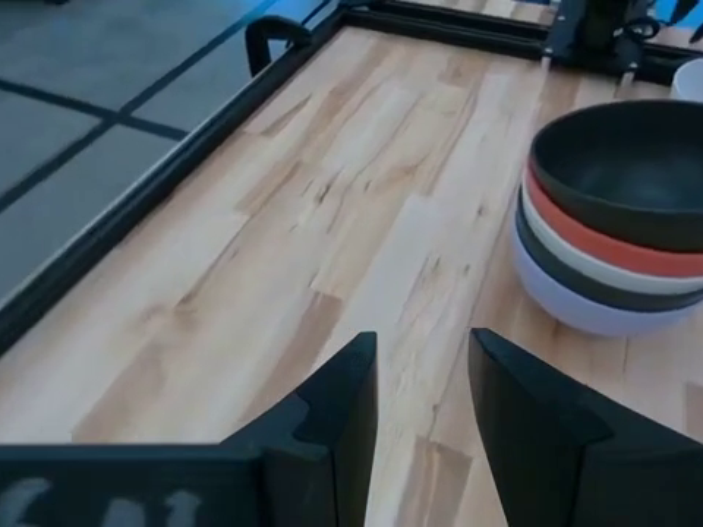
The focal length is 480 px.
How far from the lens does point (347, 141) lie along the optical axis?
0.543 meters

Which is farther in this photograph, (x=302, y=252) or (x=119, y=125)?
(x=119, y=125)

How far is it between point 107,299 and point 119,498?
1.378ft

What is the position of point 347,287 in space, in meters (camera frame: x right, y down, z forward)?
(-0.003, 0.021, 0.410)

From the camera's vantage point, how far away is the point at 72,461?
0.118 feet

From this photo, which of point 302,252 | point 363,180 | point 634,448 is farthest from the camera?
point 363,180

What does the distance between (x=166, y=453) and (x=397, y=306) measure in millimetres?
364

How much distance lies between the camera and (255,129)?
563 mm

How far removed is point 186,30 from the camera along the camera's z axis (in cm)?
267.8

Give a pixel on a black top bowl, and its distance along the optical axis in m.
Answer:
[665, 161], 0.326 m

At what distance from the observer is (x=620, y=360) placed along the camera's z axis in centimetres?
35.3

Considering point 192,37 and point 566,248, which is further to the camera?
point 192,37

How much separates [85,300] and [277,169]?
0.733 feet

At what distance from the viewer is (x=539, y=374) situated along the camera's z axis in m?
0.079

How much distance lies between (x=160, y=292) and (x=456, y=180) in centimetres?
30.6

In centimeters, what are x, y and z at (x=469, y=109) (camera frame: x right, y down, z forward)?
(14.5, -19.0, 57.7)

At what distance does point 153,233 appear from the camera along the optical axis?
46.0 cm

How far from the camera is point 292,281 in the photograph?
0.417 metres
